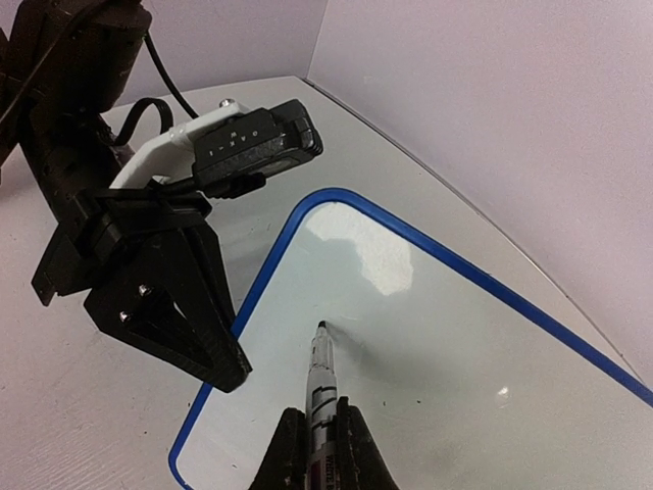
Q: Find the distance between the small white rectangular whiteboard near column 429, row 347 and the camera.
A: 12.8 centimetres
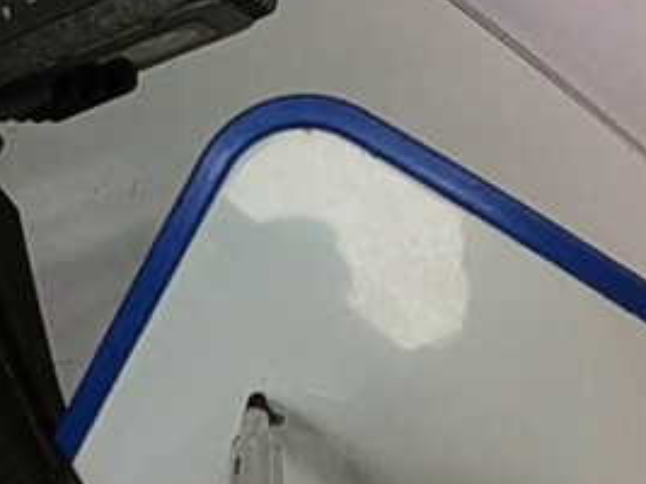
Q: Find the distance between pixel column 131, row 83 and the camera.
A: 15.3 centimetres
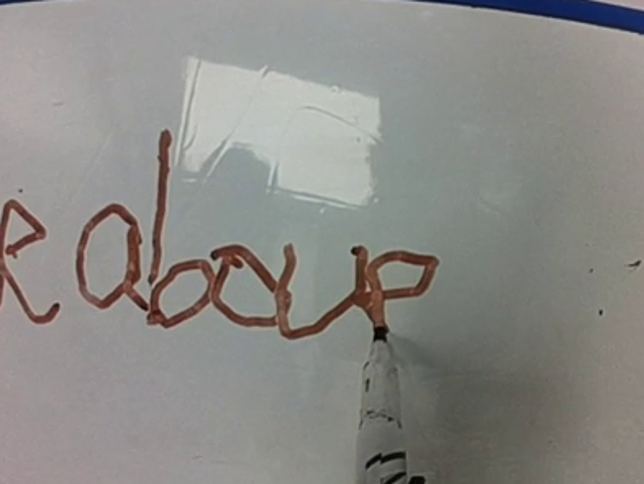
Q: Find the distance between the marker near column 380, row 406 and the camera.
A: 12.2 centimetres
